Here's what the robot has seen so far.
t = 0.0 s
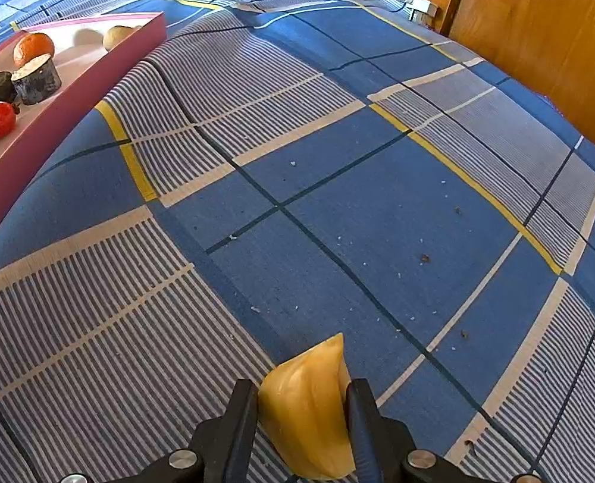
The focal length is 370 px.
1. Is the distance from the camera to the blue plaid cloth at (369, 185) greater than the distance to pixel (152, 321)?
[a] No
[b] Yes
[b]
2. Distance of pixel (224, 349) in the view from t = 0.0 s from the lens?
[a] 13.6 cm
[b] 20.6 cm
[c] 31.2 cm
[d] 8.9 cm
[a]
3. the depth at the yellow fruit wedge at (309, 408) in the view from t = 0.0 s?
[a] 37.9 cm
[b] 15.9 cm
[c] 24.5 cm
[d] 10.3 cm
[d]
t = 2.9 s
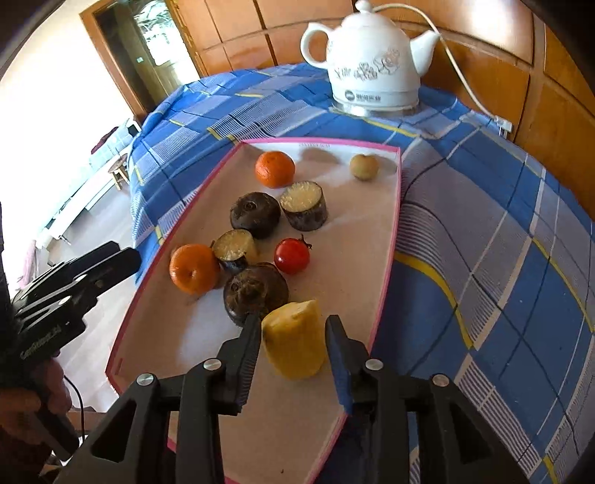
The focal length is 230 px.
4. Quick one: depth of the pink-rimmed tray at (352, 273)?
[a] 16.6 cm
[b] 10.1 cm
[a]
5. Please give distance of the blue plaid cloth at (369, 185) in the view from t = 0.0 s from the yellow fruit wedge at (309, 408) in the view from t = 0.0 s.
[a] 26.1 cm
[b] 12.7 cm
[b]
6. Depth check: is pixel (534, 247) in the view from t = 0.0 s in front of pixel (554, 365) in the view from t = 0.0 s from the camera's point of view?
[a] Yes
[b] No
[b]
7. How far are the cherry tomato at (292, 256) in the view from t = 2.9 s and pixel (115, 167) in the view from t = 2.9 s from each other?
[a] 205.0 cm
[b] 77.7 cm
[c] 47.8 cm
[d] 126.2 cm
[a]
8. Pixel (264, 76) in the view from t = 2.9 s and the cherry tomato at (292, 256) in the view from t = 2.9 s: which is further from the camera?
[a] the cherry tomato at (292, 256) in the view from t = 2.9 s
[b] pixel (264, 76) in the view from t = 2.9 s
[b]
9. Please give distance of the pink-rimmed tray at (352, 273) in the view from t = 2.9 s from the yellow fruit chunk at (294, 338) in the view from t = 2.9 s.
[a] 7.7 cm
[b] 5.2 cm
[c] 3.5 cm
[a]
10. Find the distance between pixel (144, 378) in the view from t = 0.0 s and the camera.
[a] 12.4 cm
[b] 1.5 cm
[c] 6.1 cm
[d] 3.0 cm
[a]
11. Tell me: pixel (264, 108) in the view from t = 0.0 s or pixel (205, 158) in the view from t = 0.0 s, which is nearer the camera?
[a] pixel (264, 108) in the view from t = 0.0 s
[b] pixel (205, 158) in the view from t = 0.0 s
[b]
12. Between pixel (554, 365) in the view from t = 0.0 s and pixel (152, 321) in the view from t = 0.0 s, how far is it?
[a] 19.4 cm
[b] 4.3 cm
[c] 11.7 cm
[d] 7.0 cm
[a]
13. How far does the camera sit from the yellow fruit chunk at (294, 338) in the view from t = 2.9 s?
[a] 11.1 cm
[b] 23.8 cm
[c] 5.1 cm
[a]
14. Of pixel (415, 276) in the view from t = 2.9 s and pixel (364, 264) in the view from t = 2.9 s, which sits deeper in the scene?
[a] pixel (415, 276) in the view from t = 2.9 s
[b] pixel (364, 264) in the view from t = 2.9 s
[b]
